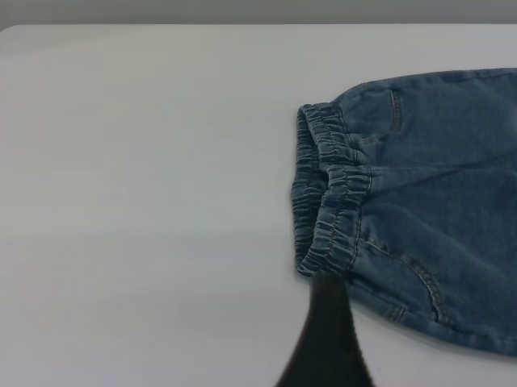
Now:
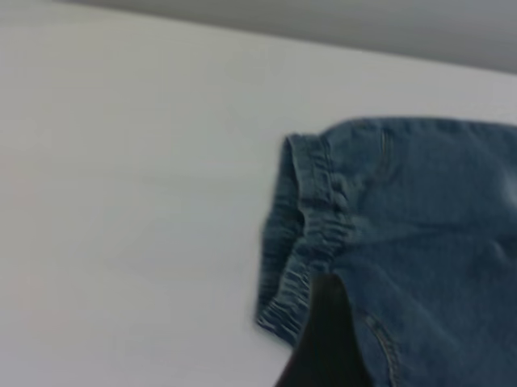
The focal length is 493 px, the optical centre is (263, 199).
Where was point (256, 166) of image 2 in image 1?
[275, 138]
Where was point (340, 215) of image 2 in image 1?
[361, 167]
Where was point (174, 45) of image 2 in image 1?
[182, 45]
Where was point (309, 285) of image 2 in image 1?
[341, 232]
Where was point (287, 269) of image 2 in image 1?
[319, 220]
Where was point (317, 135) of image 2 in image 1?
[328, 101]
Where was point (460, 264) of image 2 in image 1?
[486, 198]
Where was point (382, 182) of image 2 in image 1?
[397, 135]
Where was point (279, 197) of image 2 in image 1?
[301, 162]
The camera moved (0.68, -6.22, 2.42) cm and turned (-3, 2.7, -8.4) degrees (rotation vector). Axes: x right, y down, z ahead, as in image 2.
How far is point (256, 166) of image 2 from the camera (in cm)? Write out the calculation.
Same point in image 1: (275, 138)
Lens distortion: small
Corrected for the turn = (275, 138) rotated by (3, -2.7, 8.4) degrees = (263, 112)
Shift in y = 112 - 166 = -54 px
Pixels from centre = 112 - 199 = -87 px
Depth = (focal length * move down - pixels from centre * move ahead) / shift = (493 * (-6.22) - (-87) * 2.42) / (-54) = (-3066.46 - (-210.54)) / (-54) = -2855.92 / (-54) = 52.9 cm
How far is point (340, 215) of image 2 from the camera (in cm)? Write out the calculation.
Same point in image 1: (361, 167)
Lens distortion: small
Corrected for the turn = (361, 167) rotated by (3, -2.7, 8.4) degrees = (343, 154)
Shift in y = 154 - 215 = -61 px
Pixels from centre = 154 - 199 = -45 px
Depth = (focal length * move down - pixels from centre * move ahead) / shift = (493 * (-6.22) - (-45) * 2.42) / (-61) = (-3066.46 - (-108.9)) / (-61) = -2957.56 / (-61) = 48.5 cm
